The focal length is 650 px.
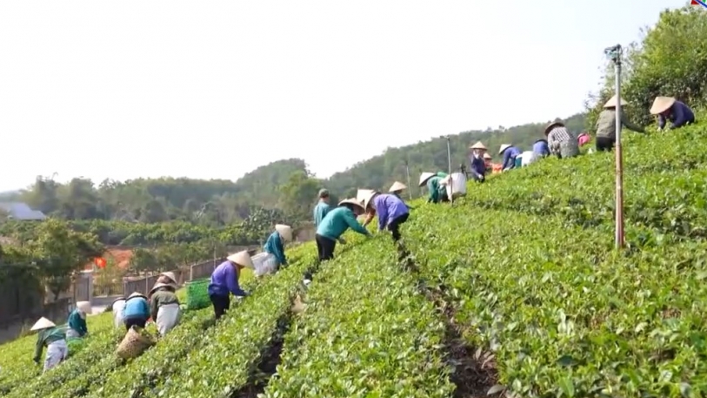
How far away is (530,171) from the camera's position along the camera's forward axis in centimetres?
1455

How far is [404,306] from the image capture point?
662 centimetres

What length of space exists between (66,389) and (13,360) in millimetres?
11660

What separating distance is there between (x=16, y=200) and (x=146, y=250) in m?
36.3

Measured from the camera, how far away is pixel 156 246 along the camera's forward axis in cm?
5574

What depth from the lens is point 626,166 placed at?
11558 mm

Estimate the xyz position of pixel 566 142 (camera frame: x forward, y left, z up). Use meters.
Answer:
(15.63, -5.08, 1.35)

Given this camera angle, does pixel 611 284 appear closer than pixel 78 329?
Yes

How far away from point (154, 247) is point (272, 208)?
20.3 metres

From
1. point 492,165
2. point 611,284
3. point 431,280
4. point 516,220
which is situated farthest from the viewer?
point 492,165

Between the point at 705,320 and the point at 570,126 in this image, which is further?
the point at 570,126

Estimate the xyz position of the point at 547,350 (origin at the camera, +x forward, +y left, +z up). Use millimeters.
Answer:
(4324, -1276, -996)

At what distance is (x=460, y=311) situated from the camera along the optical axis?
6.27m

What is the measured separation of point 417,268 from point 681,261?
141 inches

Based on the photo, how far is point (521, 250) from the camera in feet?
24.1

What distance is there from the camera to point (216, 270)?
38.9 feet

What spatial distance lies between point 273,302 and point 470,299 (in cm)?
427

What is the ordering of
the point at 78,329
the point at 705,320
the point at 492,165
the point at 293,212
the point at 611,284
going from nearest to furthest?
the point at 705,320 → the point at 611,284 → the point at 78,329 → the point at 492,165 → the point at 293,212

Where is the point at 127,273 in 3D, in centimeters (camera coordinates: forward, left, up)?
(4546, 1588, -519)

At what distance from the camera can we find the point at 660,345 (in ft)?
13.0

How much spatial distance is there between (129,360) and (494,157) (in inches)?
2027

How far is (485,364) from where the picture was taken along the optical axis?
5.27 m

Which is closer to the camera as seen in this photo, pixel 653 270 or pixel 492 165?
pixel 653 270
